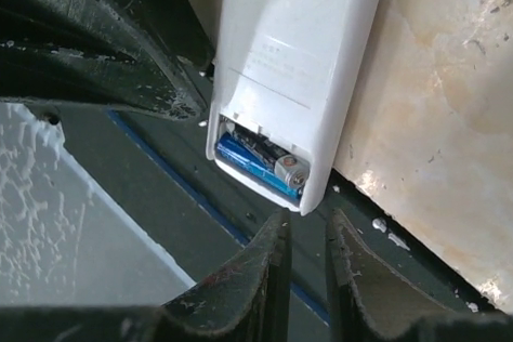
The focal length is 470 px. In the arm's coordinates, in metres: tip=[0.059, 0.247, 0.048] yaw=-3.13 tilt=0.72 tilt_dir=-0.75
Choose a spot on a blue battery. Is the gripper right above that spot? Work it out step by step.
Blue battery: pixel (254, 163)
Where the gripper would land: (365, 170)
Error right in the picture ≈ -0.041 m
Error up in the picture ≈ -0.002 m
Picture right, in the arm's axes = (cos(yaw), sin(yaw)) = (cos(-3.13), sin(-3.13)) = (-1.000, -0.012)
Picture up, in the arm's axes = (-sin(yaw), cos(yaw)) = (0.012, -1.000)
Move = error right × picture right + error up × picture up = -0.041 × (-1.000, -0.012) + (-0.002) × (0.012, -1.000) = (0.041, 0.002) m
Target = tip + move = (0.059, 0.247) + (0.041, 0.002) = (0.100, 0.249) m
Distance to move = √(0.041² + 0.002²) = 0.041 m
Lined up (within 0.02 m)? 0.041 ≥ 0.02, so no
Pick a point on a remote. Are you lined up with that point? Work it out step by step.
Remote: pixel (306, 7)
Where the gripper would land: (365, 170)
Error right in the picture ≈ -0.013 m
Error up in the picture ≈ 0.061 m
Picture right, in the arm's axes = (cos(yaw), sin(yaw)) = (cos(-3.13), sin(-3.13)) = (-1.000, -0.012)
Picture up, in the arm's axes = (-sin(yaw), cos(yaw)) = (0.012, -1.000)
Move = error right × picture right + error up × picture up = -0.013 × (-1.000, -0.012) + 0.061 × (0.012, -1.000) = (0.014, -0.061) m
Target = tip + move = (0.059, 0.247) + (0.014, -0.061) = (0.073, 0.186) m
Distance to move = √(0.014² + (-0.061)²) = 0.063 m
Lined up (within 0.02 m)? 0.063 ≥ 0.02, so no
